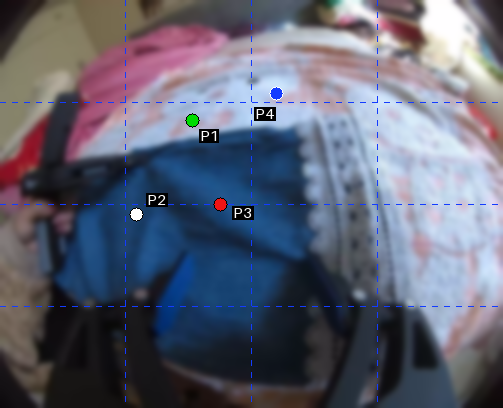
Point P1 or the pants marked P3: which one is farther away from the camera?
point P1
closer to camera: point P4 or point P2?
point P2
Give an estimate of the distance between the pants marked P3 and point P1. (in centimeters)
19.6 cm
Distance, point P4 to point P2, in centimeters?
26.5 cm
